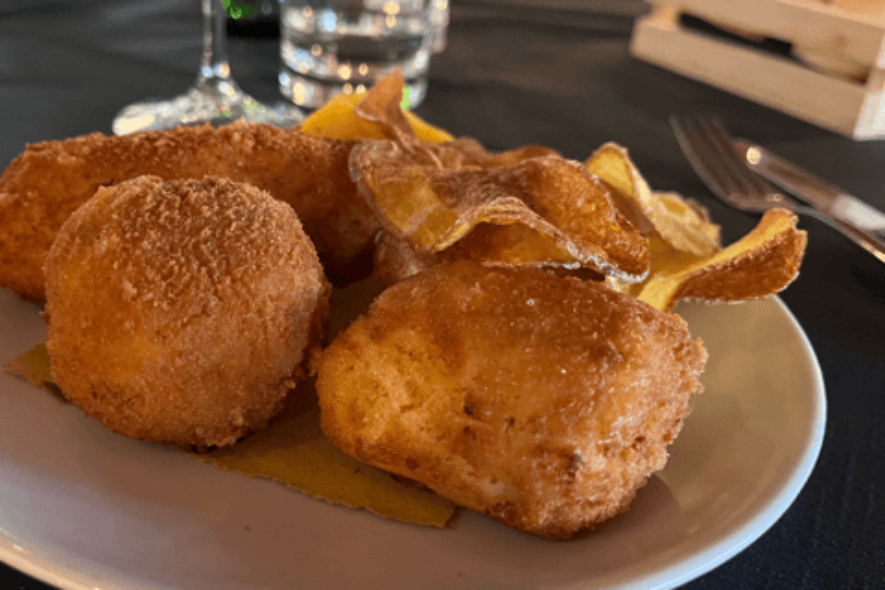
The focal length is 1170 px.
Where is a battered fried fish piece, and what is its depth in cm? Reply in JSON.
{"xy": [513, 391], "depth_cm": 19.7}
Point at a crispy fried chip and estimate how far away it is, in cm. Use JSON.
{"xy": [498, 200], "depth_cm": 21.6}
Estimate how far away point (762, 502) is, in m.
0.197
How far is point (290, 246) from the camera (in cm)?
21.6
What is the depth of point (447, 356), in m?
0.202
